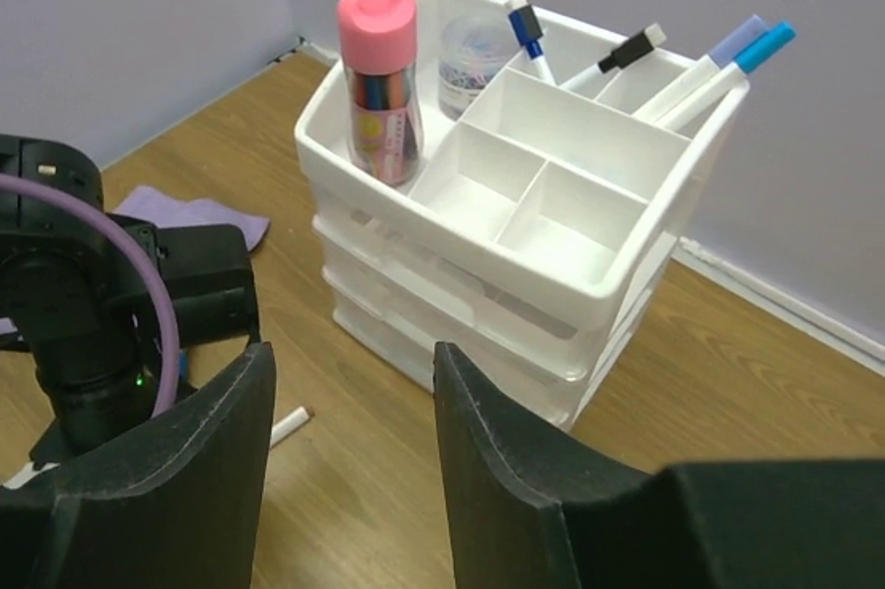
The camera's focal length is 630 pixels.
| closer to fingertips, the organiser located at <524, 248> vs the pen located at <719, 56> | the organiser |
